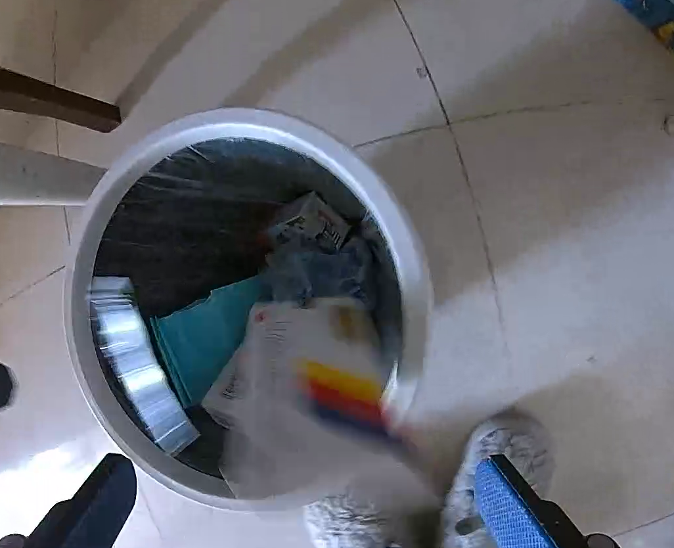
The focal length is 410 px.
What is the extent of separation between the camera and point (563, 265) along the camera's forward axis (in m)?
0.41

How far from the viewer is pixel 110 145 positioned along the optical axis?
519 millimetres

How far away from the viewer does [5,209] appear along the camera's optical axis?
576 mm

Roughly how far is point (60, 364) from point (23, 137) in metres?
0.44

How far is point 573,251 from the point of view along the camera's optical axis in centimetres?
40.7

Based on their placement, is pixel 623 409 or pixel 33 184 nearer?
pixel 33 184

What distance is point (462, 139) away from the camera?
0.43 metres

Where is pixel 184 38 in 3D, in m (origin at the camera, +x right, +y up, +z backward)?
(-0.211, 0.359, -0.494)

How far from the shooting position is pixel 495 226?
42.5 cm

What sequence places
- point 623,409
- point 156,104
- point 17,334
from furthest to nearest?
1. point 17,334
2. point 156,104
3. point 623,409

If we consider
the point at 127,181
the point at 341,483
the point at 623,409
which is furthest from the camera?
the point at 623,409

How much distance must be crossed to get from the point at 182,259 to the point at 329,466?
209mm

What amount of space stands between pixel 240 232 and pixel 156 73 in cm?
35.2

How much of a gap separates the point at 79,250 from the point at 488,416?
44.1 cm

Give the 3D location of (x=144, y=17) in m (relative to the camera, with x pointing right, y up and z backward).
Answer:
(-0.293, 0.436, -0.508)

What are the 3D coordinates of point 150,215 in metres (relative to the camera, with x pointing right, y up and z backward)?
(-0.136, 0.047, -0.276)

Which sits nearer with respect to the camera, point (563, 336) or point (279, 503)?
point (279, 503)

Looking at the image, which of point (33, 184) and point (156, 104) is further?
point (156, 104)

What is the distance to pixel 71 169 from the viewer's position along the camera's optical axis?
351 mm

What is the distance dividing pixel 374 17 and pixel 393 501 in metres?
0.60

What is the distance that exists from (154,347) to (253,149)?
16.2 centimetres

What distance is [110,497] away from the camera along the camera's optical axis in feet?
0.25

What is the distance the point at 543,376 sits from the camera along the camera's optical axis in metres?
0.41
